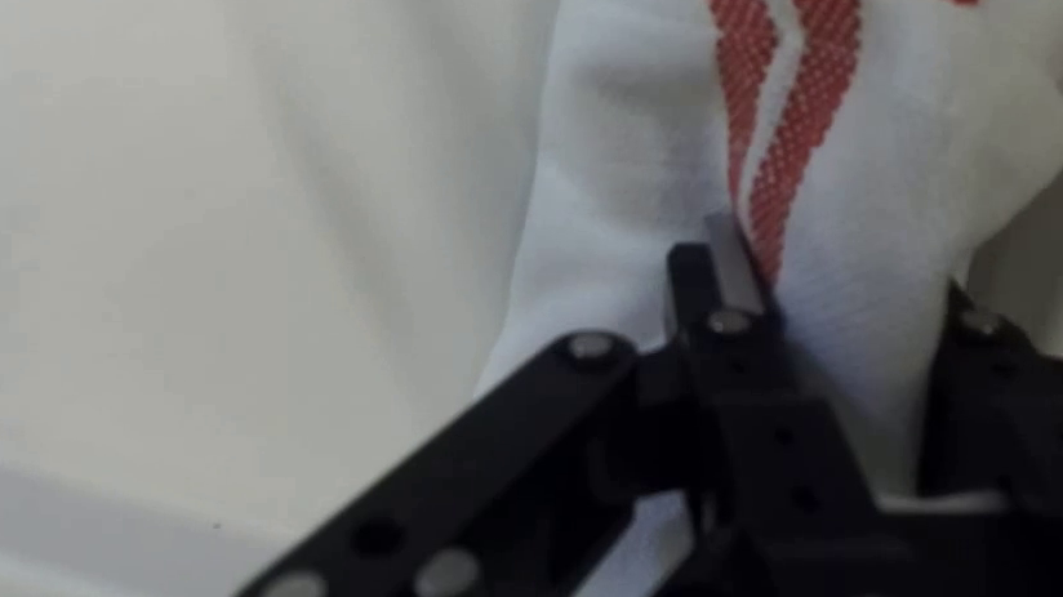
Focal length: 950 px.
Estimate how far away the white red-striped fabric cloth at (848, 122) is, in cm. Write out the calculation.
True size ~ 8.2 cm
Edges: (561, 12), (1032, 194)
Apparent size = sqrt((1032 - 561)**2 + (194 - 12)**2) = 505 px
Depth = focal length * true size / apparent size = 950 * 8.2 / 505 = 15.4 cm
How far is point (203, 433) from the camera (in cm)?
21.3
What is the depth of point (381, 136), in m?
0.19
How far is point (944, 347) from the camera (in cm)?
12.8
